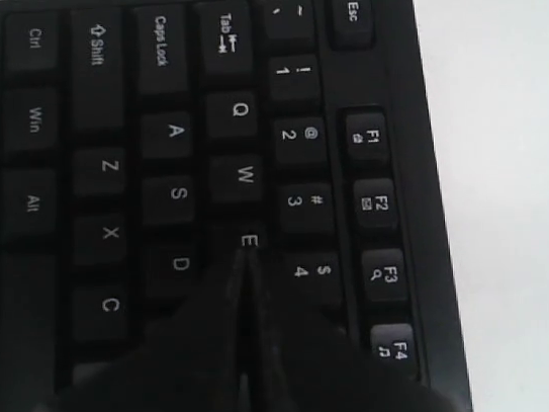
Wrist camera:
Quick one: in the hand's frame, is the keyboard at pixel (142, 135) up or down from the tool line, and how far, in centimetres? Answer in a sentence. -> Looking through the wrist camera, the vertical separation between the gripper's forward line and the keyboard is 3.4 centimetres up.
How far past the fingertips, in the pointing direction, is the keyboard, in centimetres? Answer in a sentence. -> The approach-axis offset between the TCP and the keyboard is 3.5 centimetres.
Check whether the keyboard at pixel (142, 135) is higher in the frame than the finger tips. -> Yes.
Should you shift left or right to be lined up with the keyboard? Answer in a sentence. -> To line up with the keyboard, the gripper must shift left.
